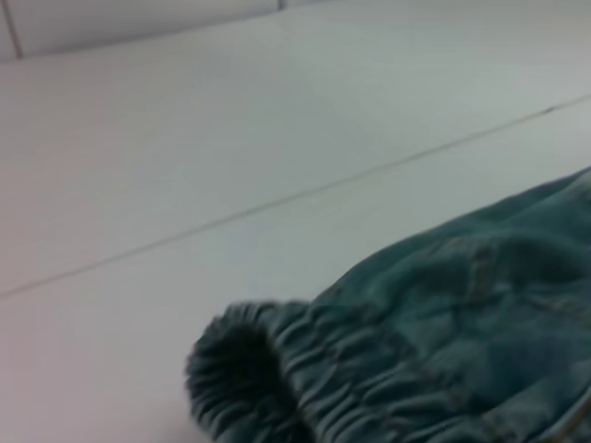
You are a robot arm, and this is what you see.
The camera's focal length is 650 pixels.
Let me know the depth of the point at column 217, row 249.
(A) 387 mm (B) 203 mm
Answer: A
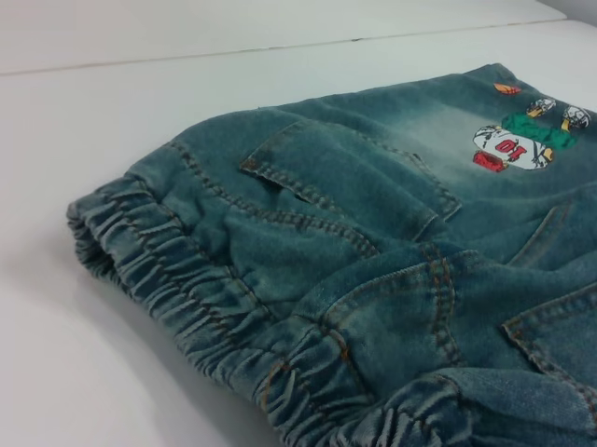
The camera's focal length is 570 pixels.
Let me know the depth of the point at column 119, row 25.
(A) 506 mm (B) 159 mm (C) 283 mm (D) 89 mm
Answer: A
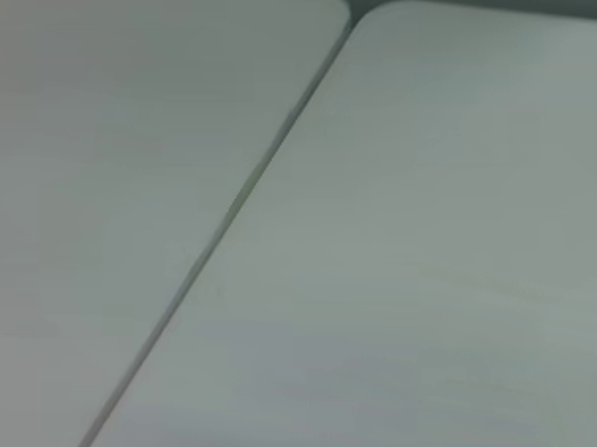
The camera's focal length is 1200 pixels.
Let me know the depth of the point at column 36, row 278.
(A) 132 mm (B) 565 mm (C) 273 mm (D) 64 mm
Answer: B
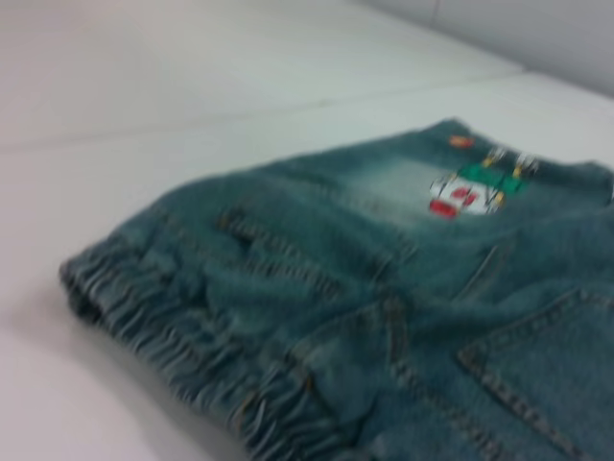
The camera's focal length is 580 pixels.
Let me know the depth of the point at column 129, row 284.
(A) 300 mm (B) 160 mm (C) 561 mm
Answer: A
